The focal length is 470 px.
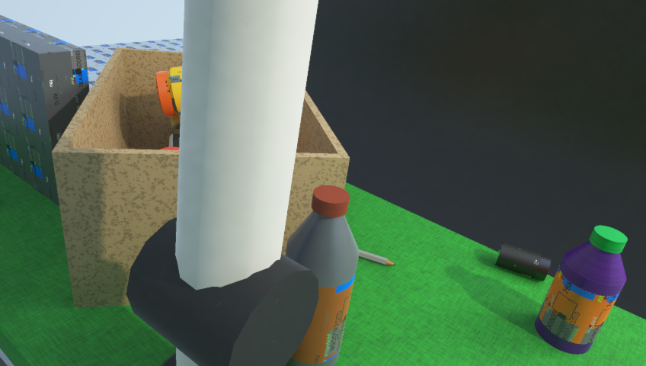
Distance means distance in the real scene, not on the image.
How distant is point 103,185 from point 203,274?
0.19 m

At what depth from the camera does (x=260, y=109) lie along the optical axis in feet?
0.78

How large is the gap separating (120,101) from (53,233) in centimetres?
22.1

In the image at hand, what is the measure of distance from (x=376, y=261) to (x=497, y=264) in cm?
16.3

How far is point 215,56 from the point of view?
0.739ft

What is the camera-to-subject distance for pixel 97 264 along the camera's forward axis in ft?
1.48

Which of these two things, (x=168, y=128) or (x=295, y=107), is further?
(x=168, y=128)

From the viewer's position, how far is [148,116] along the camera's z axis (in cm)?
76.4

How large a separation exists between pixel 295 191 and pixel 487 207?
2.107 feet

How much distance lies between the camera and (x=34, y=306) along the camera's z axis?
0.46 metres

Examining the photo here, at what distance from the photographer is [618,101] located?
31.01 inches

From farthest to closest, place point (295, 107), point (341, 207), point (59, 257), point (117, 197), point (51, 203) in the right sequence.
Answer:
point (51, 203)
point (59, 257)
point (117, 197)
point (341, 207)
point (295, 107)

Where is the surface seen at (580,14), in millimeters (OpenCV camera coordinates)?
(428, -281, 784)

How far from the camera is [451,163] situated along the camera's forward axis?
3.300 feet

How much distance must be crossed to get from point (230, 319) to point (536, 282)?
475 mm

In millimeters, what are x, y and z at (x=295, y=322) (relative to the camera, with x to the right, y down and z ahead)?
(-19, 94, 317)

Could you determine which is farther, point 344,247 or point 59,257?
point 59,257

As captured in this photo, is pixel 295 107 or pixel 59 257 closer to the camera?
pixel 295 107

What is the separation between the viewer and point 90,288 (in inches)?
18.15

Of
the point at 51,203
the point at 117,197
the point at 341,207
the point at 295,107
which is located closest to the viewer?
the point at 295,107

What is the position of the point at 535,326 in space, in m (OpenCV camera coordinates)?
(0.239, 0.161, 0.529)

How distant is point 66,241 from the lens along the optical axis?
431mm

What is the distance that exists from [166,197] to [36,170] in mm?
308
